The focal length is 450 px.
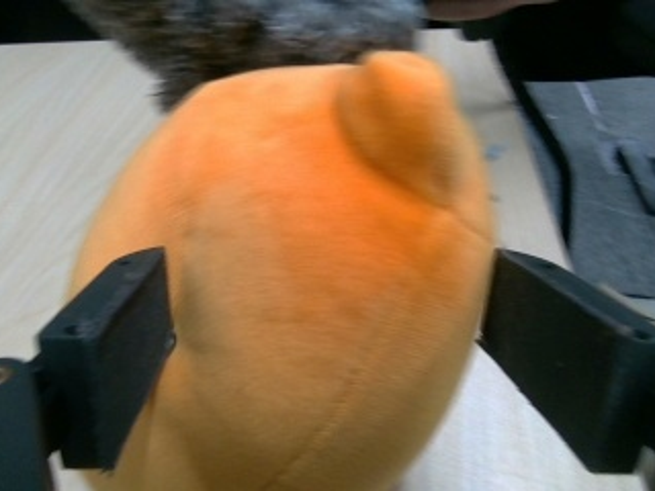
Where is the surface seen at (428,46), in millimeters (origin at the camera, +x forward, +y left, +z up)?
(380, -84, 168)

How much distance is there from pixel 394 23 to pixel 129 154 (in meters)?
0.22

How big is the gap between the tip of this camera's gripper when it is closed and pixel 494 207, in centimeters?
15.6

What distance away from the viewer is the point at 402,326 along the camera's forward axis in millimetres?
84

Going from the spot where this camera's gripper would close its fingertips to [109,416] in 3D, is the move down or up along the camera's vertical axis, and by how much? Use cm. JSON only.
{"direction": "down", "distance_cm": 1.9}

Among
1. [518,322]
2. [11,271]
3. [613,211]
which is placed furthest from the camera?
[613,211]

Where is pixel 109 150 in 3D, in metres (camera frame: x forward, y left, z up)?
(0.294, 0.151, 0.066)

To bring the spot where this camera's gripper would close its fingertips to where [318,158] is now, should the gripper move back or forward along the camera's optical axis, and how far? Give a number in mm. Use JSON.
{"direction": "back", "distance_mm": 18}

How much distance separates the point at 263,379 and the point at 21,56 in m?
0.50

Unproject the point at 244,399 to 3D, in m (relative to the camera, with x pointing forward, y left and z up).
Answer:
(0.084, 0.016, -0.029)

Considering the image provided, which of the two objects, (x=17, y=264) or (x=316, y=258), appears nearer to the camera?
(x=316, y=258)

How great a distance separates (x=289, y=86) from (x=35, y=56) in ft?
1.45

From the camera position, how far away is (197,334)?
8.8 cm

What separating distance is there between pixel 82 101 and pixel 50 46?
0.15 metres

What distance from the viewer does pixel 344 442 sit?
8.5cm

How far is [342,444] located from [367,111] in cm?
6.3

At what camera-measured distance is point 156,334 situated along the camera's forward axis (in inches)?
3.30

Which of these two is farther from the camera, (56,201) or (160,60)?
(56,201)

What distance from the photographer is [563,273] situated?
89 mm

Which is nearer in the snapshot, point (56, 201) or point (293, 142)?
point (293, 142)

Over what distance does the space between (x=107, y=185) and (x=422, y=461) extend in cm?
23.4

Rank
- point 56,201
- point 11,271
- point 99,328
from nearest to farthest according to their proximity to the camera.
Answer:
1. point 99,328
2. point 11,271
3. point 56,201

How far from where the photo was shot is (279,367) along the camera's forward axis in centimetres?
8.3

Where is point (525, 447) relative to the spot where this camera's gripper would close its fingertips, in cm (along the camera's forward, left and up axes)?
(4.2, -6.7, -6.1)

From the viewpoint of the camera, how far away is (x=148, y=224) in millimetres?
96

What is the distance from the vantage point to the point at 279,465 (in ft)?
0.28

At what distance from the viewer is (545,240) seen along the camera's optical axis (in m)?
0.22
